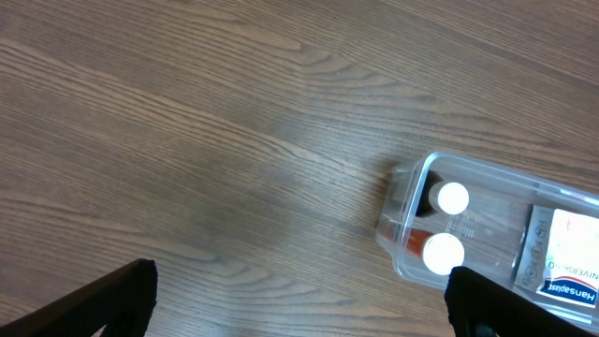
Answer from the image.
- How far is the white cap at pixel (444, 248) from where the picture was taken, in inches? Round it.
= 11
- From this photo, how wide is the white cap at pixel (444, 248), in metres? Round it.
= 0.04
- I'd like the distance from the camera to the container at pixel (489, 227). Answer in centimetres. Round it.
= 40
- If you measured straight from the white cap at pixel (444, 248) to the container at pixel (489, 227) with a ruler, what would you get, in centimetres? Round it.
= 18
